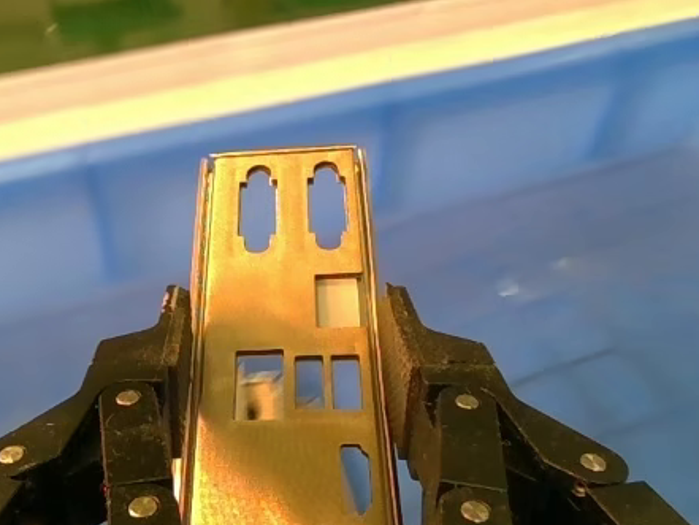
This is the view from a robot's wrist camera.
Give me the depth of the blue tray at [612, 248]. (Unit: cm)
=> About 35 cm
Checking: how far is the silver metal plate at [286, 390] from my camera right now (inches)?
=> About 6 in
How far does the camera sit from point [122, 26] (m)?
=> About 2.74 m
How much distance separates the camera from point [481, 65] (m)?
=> About 0.31 m
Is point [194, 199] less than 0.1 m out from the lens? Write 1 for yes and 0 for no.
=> 0
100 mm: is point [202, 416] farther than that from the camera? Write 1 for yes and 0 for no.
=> 1
